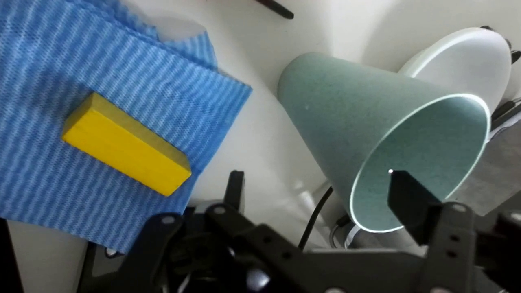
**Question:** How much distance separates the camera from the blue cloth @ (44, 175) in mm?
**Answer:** The camera is 207mm from the blue cloth @ (44, 175).

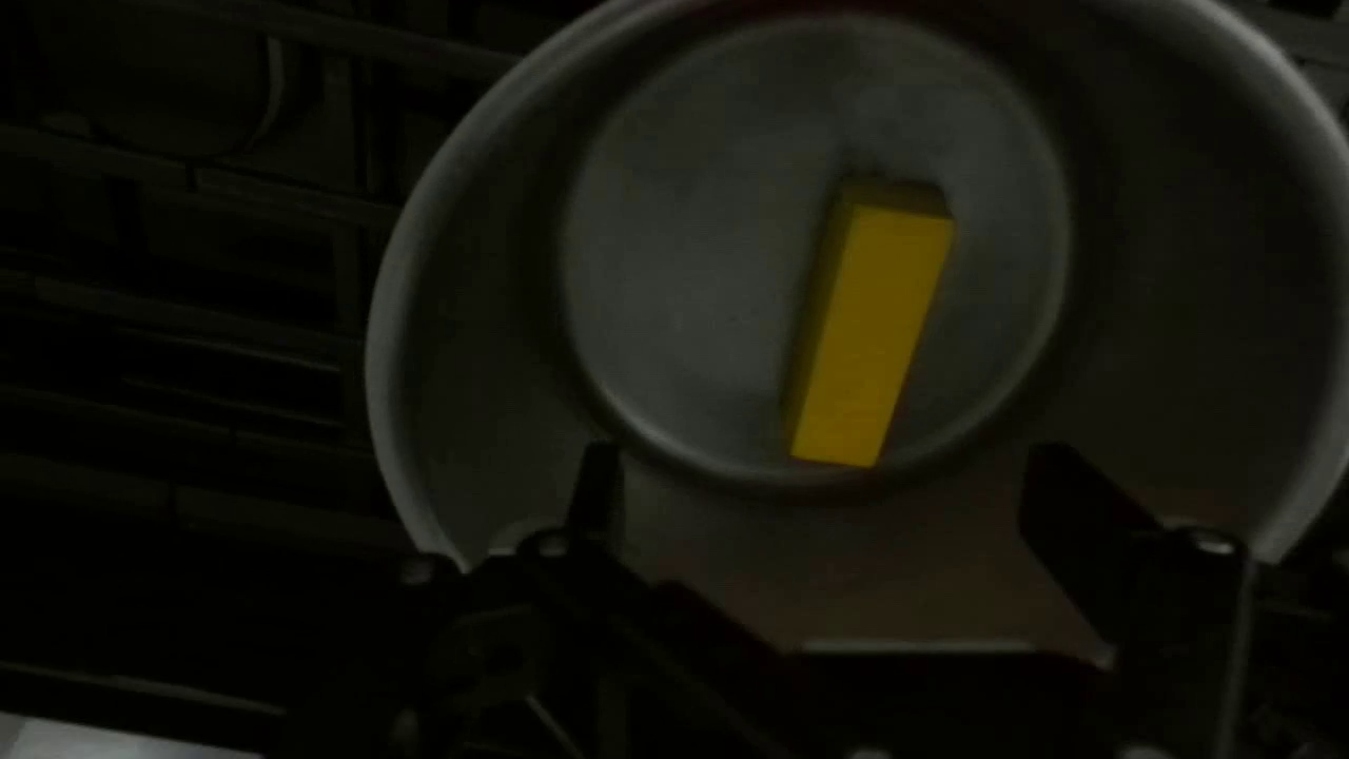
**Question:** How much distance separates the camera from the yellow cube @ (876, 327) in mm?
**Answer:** The camera is 208mm from the yellow cube @ (876, 327).

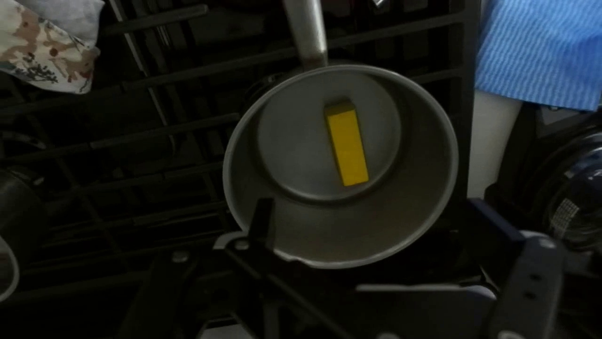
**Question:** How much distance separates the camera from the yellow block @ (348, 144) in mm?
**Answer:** The camera is 336mm from the yellow block @ (348, 144).

